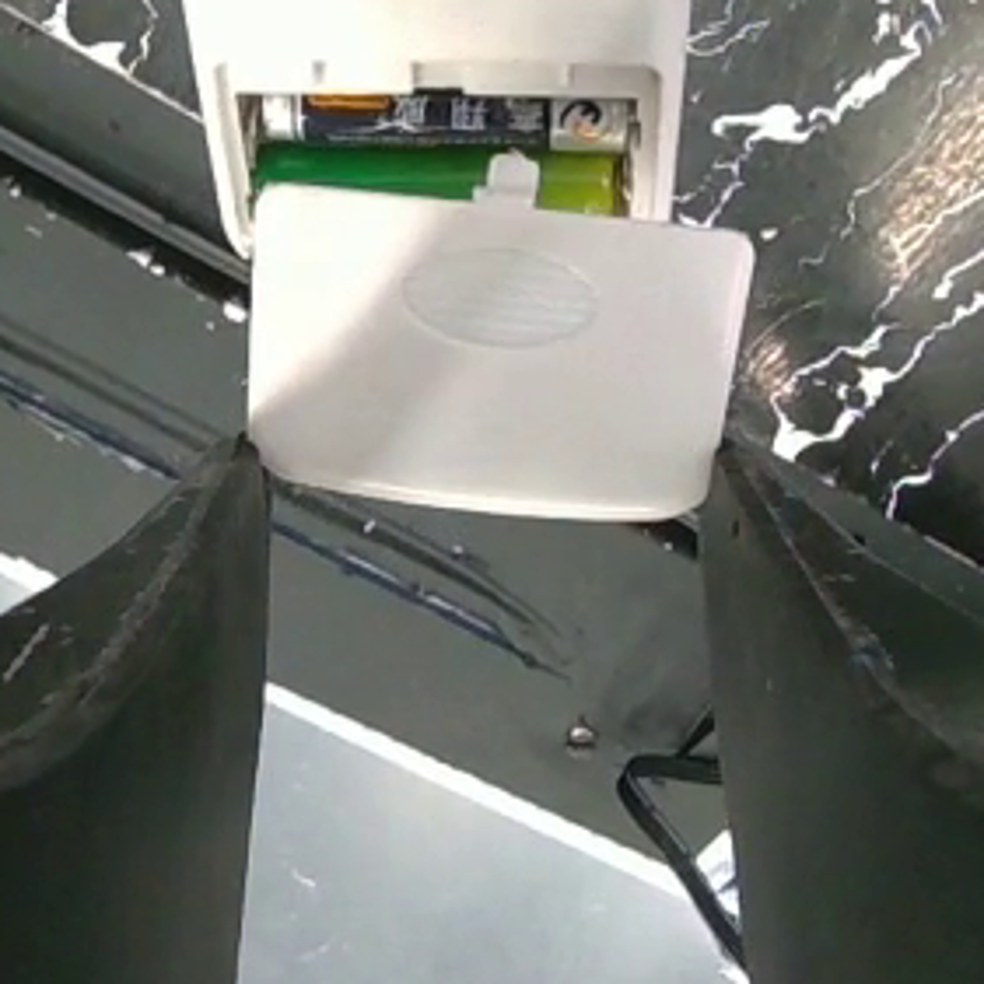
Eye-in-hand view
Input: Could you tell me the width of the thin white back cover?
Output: 33mm
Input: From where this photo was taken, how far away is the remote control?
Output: 141mm
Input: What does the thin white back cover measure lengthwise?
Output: 48mm
